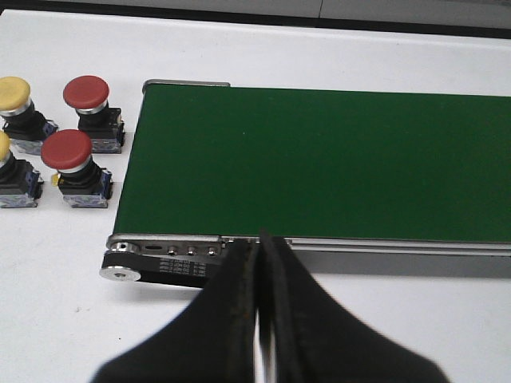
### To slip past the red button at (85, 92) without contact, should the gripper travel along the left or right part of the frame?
right

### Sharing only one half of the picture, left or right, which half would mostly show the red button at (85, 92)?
left

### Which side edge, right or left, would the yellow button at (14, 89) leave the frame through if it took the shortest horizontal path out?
left

